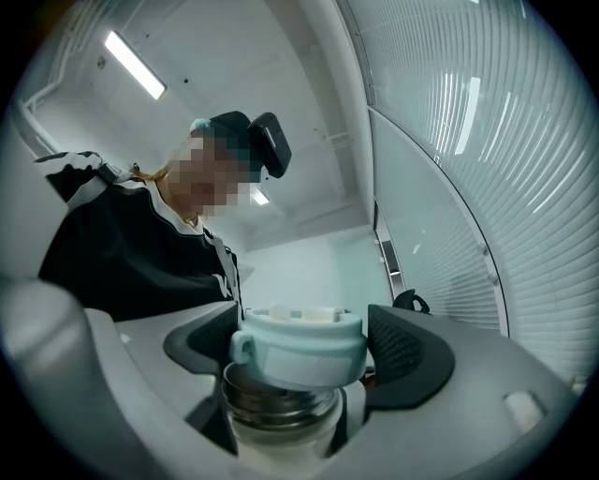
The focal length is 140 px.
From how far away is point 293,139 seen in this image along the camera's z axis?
6.584 ft

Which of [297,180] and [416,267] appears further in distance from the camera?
[297,180]

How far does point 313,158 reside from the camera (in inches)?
92.17

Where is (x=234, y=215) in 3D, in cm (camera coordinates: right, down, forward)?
(-177.8, -62.6, 347.8)

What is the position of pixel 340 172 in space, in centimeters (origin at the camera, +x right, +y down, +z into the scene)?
(71.5, -126.1, 247.2)

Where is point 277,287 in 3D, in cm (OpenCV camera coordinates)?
(-49.9, 97.6, 275.3)

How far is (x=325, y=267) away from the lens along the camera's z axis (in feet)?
8.261

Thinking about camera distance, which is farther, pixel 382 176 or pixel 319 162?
pixel 319 162

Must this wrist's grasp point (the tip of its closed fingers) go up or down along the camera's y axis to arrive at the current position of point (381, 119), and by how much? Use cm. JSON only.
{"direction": "up", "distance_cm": 87.4}

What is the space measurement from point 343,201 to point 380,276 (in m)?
1.745

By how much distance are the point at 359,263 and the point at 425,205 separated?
180.9 centimetres

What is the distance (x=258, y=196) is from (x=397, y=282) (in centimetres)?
259.8

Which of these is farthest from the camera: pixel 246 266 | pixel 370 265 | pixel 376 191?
pixel 246 266

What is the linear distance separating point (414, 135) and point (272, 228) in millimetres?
3361

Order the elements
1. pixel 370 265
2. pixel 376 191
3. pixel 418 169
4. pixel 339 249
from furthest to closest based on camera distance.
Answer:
1. pixel 339 249
2. pixel 370 265
3. pixel 376 191
4. pixel 418 169

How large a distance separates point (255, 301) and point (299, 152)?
3059 millimetres

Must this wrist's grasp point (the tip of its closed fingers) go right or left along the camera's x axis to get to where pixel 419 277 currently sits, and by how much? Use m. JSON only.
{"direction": "right", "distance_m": 0.834}

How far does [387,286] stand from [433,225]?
1723 mm

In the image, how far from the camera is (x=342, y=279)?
229.2 cm

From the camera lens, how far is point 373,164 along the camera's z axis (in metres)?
1.291

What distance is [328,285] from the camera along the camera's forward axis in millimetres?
2353

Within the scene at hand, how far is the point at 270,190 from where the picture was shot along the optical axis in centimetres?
293.4

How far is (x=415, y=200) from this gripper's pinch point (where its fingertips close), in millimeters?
942

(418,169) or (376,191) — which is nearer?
(418,169)

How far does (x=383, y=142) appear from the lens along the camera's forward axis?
2.881 ft

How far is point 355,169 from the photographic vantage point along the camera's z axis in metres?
2.530

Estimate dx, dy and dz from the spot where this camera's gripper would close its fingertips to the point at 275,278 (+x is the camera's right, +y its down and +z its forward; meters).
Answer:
(-0.547, 0.778, 2.753)
